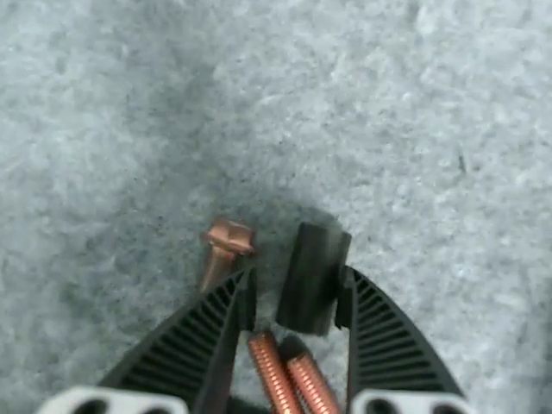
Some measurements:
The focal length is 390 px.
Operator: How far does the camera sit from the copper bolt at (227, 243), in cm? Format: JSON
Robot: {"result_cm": 12.3}
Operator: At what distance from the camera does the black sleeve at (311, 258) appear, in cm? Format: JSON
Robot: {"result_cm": 12.0}
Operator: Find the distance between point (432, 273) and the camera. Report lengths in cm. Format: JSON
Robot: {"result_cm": 13.0}
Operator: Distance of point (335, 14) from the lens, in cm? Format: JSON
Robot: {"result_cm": 14.8}
